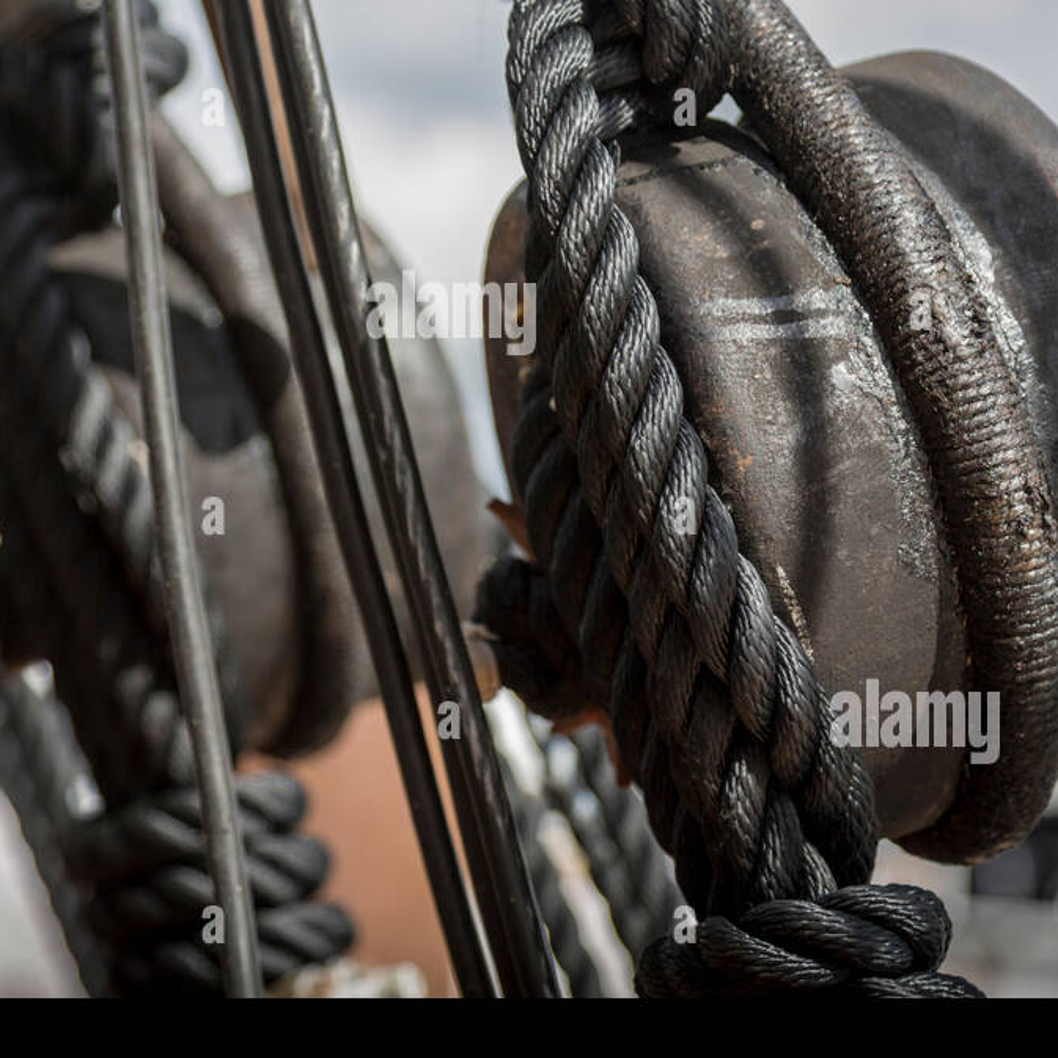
Query: What depth would a depth sensor at the camera report for the thick twisted rope at pixel (629, 412)?
Options: 59 cm | 41 cm | 85 cm | 29 cm
Result: 59 cm
